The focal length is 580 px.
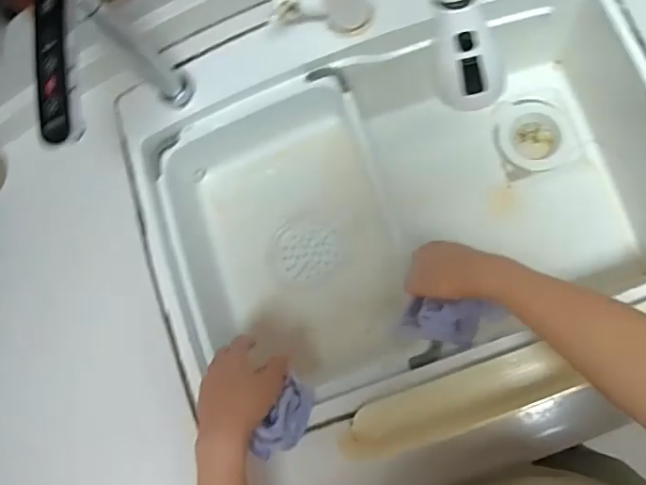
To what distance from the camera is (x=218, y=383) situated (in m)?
0.503

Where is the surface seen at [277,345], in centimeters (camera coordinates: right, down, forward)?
(-5.7, 12.4, 70.1)

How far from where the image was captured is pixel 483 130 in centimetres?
77.9

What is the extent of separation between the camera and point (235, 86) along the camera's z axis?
0.651 m

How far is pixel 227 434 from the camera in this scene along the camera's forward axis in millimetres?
440

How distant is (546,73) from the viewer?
2.689 feet

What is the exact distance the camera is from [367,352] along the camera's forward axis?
0.680 meters

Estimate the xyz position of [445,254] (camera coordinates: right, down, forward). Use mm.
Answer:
(107, 10, 503)

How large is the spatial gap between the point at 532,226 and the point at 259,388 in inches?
16.96

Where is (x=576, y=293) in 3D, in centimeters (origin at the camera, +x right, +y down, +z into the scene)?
(18.5, 3.5, 39.6)

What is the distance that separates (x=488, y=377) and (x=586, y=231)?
31.8 centimetres

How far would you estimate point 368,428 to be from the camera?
1.701 feet

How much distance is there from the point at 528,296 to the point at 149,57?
1.513ft

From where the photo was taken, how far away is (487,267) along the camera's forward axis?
0.452 metres

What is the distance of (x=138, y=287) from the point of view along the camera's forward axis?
2.033 ft
